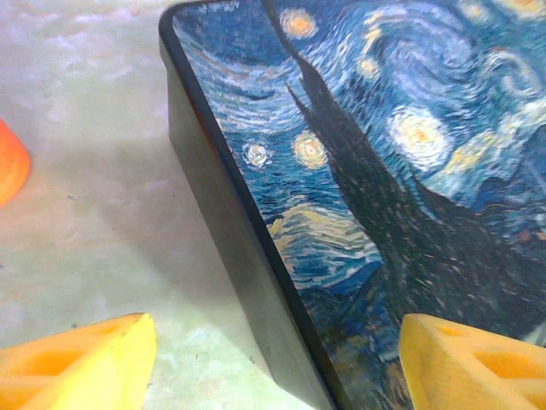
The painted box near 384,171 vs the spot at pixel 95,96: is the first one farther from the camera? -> no
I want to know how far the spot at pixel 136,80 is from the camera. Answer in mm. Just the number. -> 214
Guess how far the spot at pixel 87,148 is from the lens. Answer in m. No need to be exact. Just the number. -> 0.19
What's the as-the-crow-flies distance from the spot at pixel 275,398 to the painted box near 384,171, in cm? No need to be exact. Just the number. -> 13
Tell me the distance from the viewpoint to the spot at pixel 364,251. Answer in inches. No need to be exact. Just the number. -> 5
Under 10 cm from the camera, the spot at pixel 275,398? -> no
